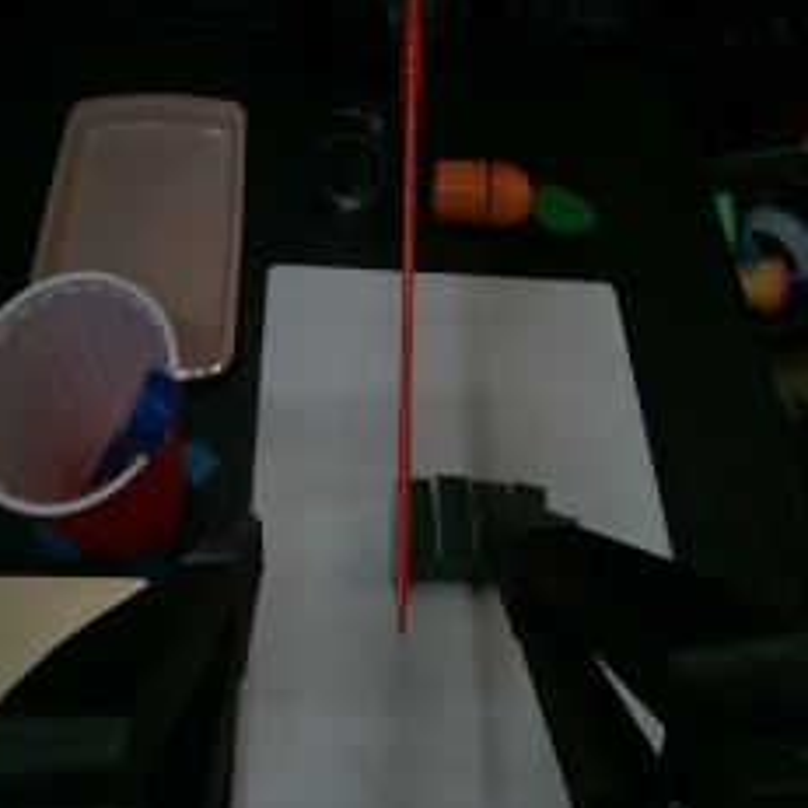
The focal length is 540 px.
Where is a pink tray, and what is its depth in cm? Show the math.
Position in the image: (148, 190)
Edges: (43, 227), (238, 241)
Apparent size = sqrt((238 - 43)^2 + (241 - 227)^2) = 196 px
Physical size: about 16.2 cm
Depth = focal length * physical size / apparent size = 540 * 16.2 / 196 = 44.6 cm
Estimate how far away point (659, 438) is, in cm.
42.7
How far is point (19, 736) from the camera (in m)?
0.069
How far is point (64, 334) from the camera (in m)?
0.311
